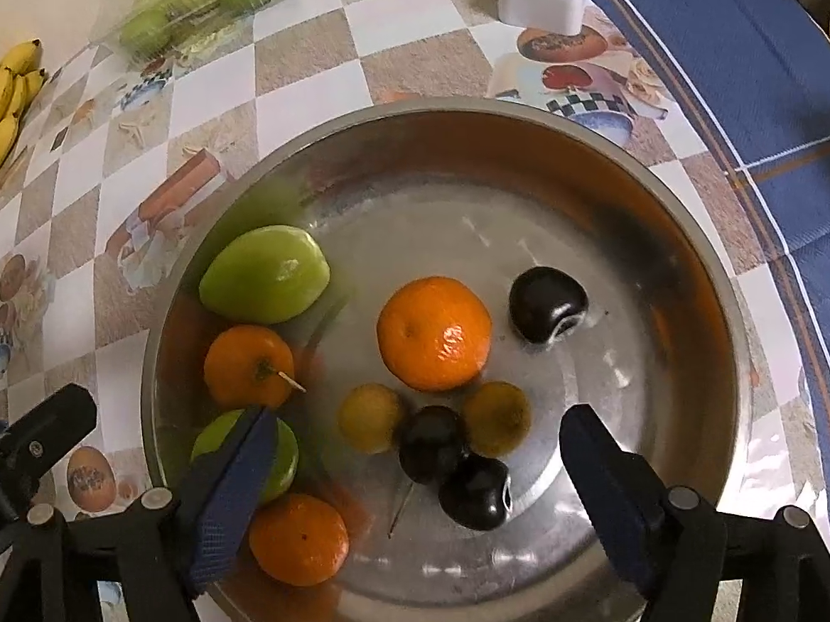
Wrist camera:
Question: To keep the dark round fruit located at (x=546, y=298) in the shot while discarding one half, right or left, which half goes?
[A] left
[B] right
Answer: [A] left

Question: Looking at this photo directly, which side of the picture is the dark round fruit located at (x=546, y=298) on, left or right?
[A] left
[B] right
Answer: [B] right

